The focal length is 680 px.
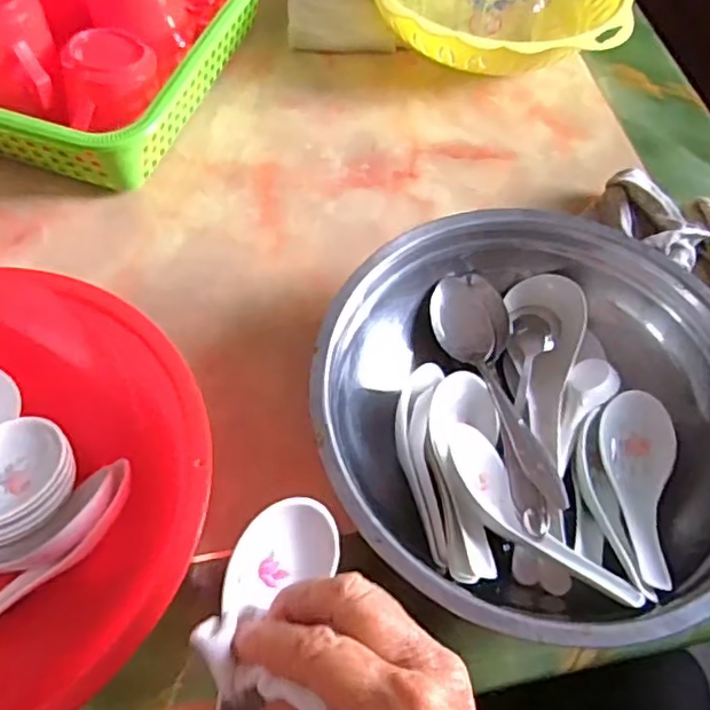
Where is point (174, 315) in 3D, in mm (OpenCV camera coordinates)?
(-123, -27, 460)

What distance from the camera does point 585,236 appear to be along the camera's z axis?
44.6 cm

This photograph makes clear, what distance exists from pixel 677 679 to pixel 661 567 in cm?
13.2

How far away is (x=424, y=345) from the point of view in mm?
446

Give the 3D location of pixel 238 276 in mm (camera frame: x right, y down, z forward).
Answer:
(-83, -56, 486)

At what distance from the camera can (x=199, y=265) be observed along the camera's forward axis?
48.8cm

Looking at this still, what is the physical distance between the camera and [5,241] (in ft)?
1.620

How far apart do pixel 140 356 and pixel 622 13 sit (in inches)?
19.39

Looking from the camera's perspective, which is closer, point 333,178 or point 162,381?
point 162,381

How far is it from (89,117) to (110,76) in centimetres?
3.2

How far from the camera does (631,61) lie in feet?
2.091

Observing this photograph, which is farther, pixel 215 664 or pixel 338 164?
pixel 338 164

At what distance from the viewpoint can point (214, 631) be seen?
25.7 centimetres

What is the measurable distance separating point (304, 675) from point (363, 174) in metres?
0.408

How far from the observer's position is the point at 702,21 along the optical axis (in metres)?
1.260

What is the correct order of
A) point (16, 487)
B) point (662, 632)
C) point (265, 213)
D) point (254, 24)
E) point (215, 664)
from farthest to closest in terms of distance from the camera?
point (254, 24) > point (265, 213) > point (16, 487) > point (662, 632) > point (215, 664)

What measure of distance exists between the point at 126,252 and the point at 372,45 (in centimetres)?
30.8

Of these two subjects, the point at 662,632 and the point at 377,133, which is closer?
the point at 662,632

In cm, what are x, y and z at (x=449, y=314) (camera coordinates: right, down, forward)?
(6.3, -2.7, 44.8)

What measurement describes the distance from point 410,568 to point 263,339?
0.645ft

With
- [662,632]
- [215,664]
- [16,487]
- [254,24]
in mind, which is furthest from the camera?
[254,24]

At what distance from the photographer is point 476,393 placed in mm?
420

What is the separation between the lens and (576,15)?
0.618m
